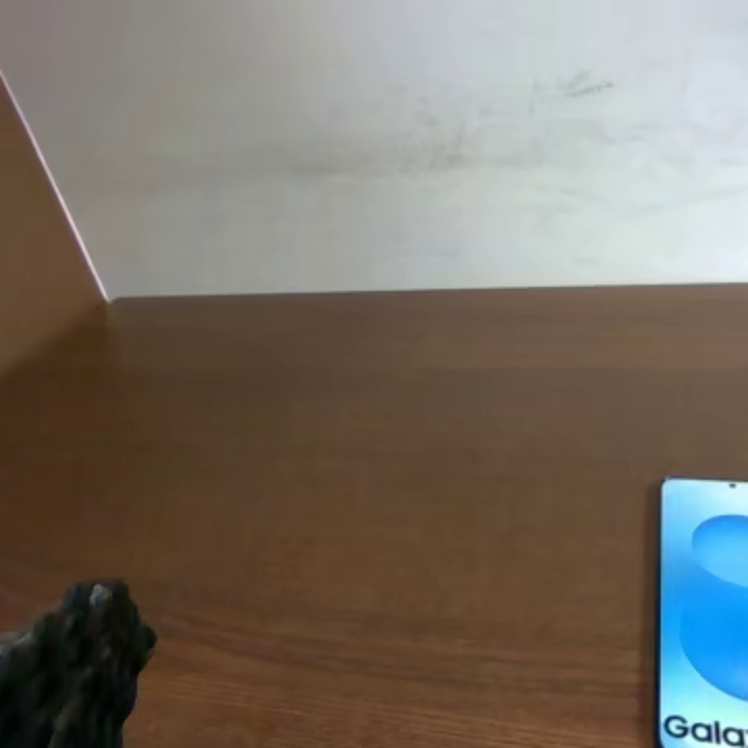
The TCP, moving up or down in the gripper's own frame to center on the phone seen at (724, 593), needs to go 14 cm down.
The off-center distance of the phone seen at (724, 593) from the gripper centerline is 11 cm to the right.
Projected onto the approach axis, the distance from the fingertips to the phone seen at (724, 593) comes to 15 cm.
